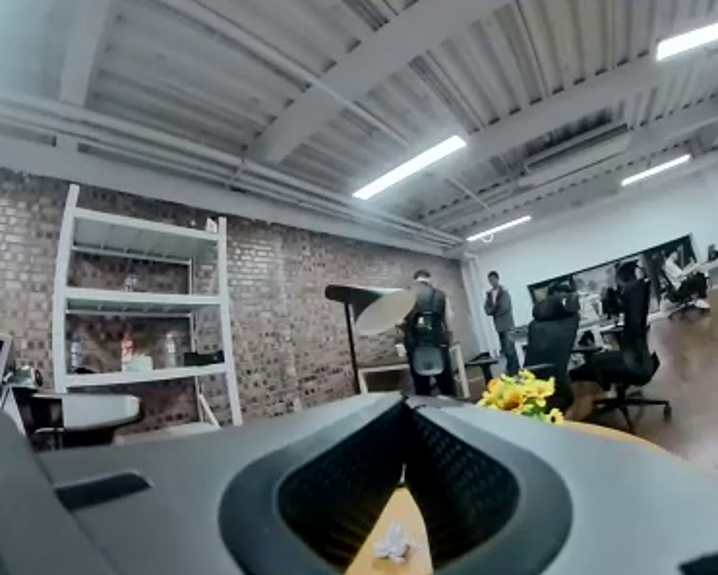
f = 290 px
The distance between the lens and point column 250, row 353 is 2.5 m.
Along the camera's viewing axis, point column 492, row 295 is 4.0 m out.
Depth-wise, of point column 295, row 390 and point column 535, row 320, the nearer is point column 535, row 320.
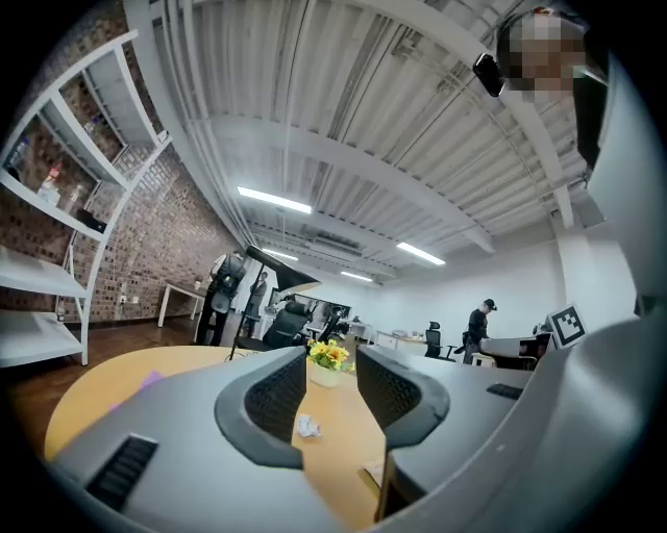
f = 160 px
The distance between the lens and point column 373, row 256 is 4.9 m.
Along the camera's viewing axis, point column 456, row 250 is 3.4 m out.
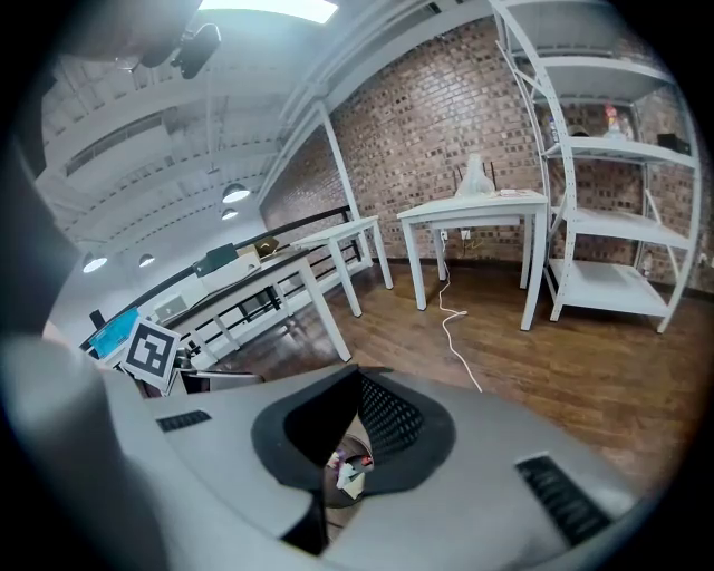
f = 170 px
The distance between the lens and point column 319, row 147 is 2.2 m.
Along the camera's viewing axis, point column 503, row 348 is 0.7 m out.
